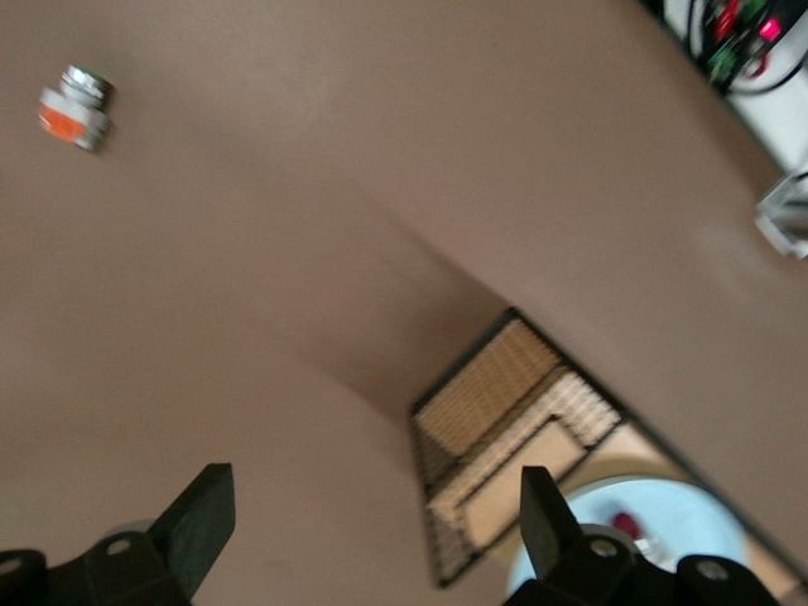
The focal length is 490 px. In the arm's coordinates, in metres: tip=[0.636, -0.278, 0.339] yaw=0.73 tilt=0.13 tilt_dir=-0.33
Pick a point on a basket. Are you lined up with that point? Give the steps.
Basket: pixel (505, 429)
Where the gripper would land: (375, 301)
Error right in the picture ~ 0.094 m
Error up in the picture ~ -0.069 m
Picture right, in the arm's axes = (cos(yaw), sin(yaw)) = (cos(0.73), sin(0.73)) = (0.745, 0.667)
Picture up, in the arm's axes = (-sin(yaw), cos(yaw)) = (-0.667, 0.745)
Move = error right * picture right + error up * picture up = 0.094 * (0.745, 0.667) + (-0.069) * (-0.667, 0.745) = (0.116, 0.011) m
Goal = tip + move = (0.636, -0.278) + (0.116, 0.011) = (0.752, -0.267) m
Length of the move = sqrt(0.116**2 + 0.011**2) = 0.117 m
Lined up (within 0.02 m)? 0.117 >= 0.02, so no
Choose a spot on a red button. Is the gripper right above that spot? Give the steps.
Red button: pixel (625, 520)
Where the gripper would land: (375, 301)
Error right in the picture ~ 0.191 m
Error up in the picture ~ -0.152 m
Picture right, in the arm's axes = (cos(yaw), sin(yaw)) = (cos(0.73), sin(0.73)) = (0.745, 0.667)
Picture up, in the arm's axes = (-sin(yaw), cos(yaw)) = (-0.667, 0.745)
Move = error right * picture right + error up * picture up = 0.191 * (0.745, 0.667) + (-0.152) * (-0.667, 0.745) = (0.244, 0.014) m
Goal = tip + move = (0.636, -0.278) + (0.244, 0.014) = (0.880, -0.264) m
Length of the move = sqrt(0.244**2 + 0.014**2) = 0.244 m
Lined up (within 0.02 m)? 0.244 >= 0.02, so no
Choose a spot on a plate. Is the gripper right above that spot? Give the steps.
Plate: pixel (669, 537)
Where the gripper would land: (375, 301)
Error right in the picture ~ 0.231 m
Error up in the picture ~ -0.172 m
Picture right, in the arm's axes = (cos(yaw), sin(yaw)) = (cos(0.73), sin(0.73)) = (0.745, 0.667)
Picture up, in the arm's axes = (-sin(yaw), cos(yaw)) = (-0.667, 0.745)
Move = error right * picture right + error up * picture up = 0.231 * (0.745, 0.667) + (-0.172) * (-0.667, 0.745) = (0.287, 0.026) m
Goal = tip + move = (0.636, -0.278) + (0.287, 0.026) = (0.923, -0.252) m
Length of the move = sqrt(0.287**2 + 0.026**2) = 0.288 m
Lined up (within 0.02 m)? 0.288 >= 0.02, so no
